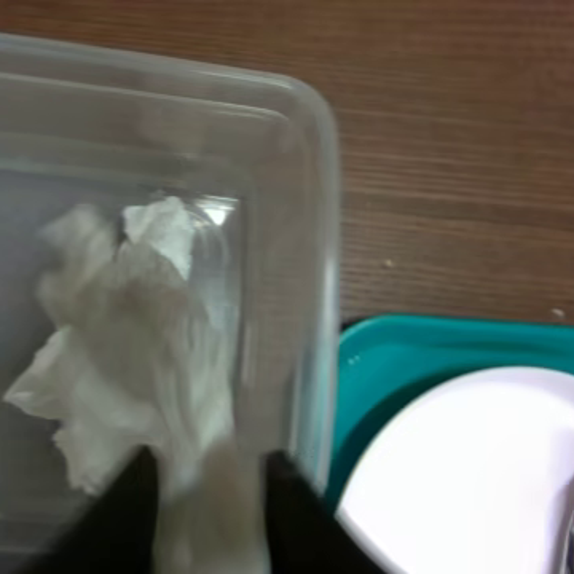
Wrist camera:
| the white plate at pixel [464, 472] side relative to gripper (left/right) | right |
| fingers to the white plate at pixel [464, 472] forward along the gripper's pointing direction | 11.9 cm |
